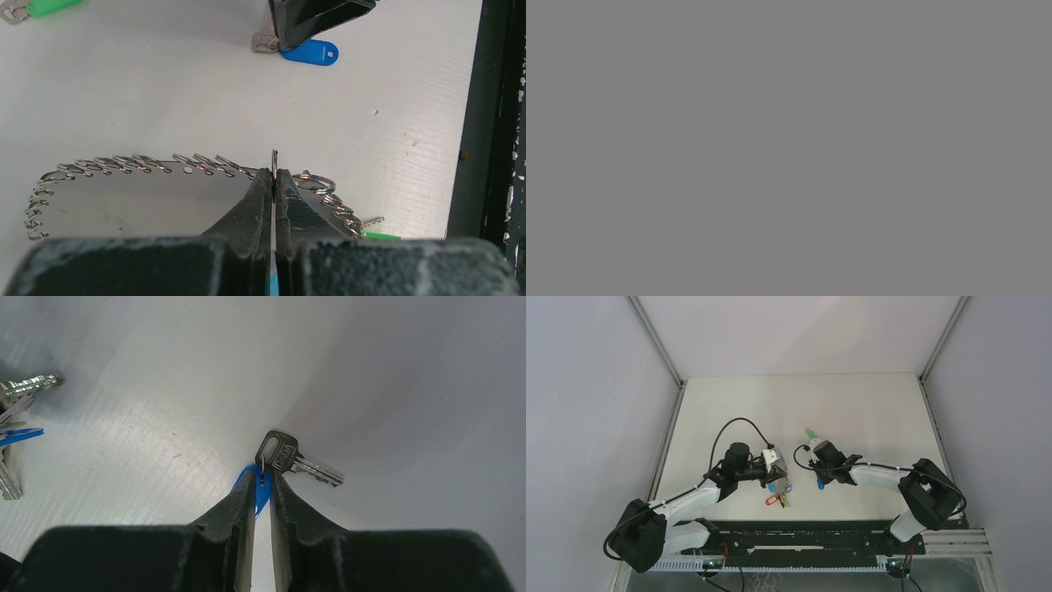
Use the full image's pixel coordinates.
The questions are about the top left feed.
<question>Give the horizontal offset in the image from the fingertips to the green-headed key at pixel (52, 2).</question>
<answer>The sideways correction needed to align the end effector with the green-headed key at pixel (52, 2) is 18.3 cm left.</answer>
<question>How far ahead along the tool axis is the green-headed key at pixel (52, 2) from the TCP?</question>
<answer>The gripper's remaining advance to be level with the green-headed key at pixel (52, 2) is 18.1 cm.</answer>
